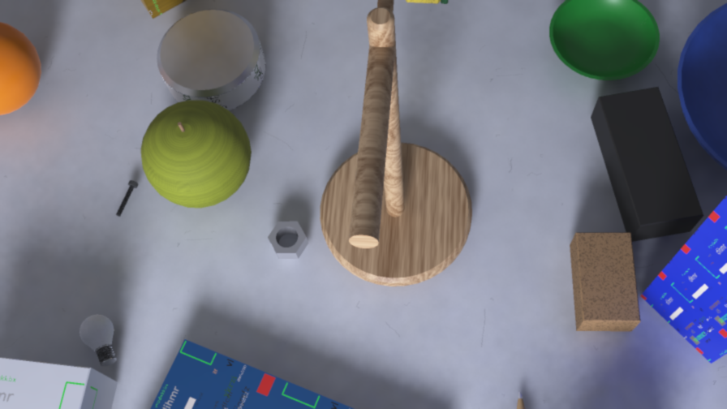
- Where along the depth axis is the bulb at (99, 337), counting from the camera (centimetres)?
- About 58.5 centimeters
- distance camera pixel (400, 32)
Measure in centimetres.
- About 69.5 centimeters
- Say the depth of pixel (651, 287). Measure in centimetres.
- About 56.7 centimeters
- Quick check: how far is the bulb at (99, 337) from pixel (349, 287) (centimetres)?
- About 18.4 centimeters
